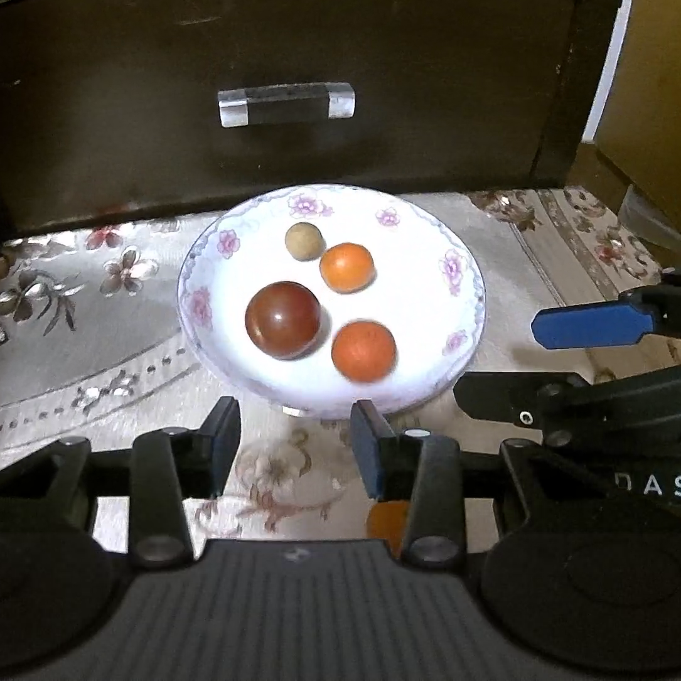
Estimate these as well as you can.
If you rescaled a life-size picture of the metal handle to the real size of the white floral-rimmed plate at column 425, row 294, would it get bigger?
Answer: Yes.
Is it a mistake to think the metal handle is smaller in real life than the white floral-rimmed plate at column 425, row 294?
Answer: No.
